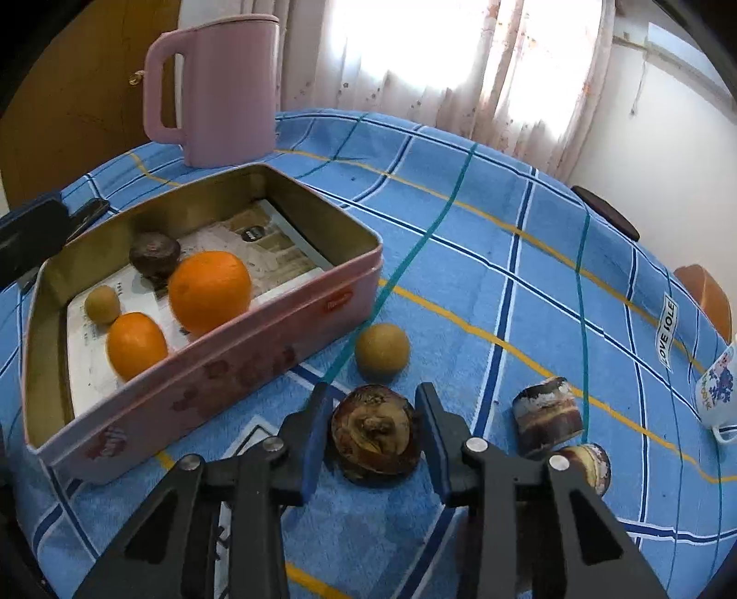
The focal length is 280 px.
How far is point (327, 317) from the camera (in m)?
0.129
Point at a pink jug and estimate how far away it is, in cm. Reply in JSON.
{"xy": [234, 107], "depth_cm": 24.3}
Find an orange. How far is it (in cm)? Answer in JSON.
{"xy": [211, 284], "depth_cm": 11.6}
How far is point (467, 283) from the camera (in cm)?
19.3
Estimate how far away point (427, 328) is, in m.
0.161
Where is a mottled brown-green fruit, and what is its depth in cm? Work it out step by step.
Pixel: (382, 346)
Endpoints: (354, 352), (409, 352)
Apparent size = 409 - 354 = 55 px
Physical size ≈ 2.5 cm
Distance = focal length * physical size / apparent size = 280 * 2.5 / 55 = 12.7 cm
